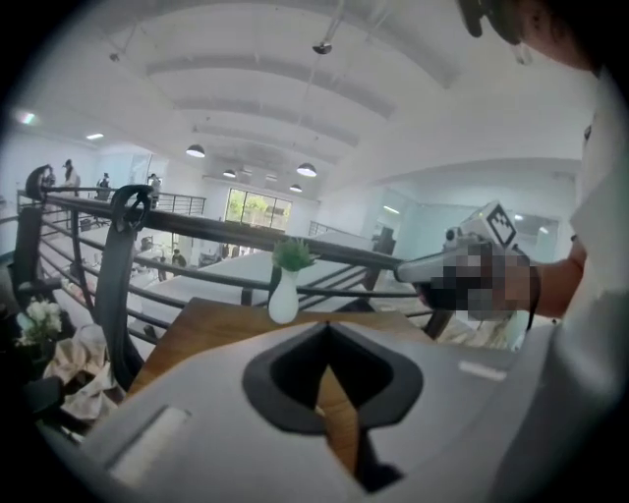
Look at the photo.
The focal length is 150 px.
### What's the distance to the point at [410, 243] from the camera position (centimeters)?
399.7

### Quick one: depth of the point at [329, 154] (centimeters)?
476.4

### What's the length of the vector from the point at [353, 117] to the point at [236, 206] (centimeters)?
561.8

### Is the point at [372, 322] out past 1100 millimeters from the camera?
no

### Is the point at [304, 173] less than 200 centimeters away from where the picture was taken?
no

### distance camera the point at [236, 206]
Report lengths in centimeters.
586.7

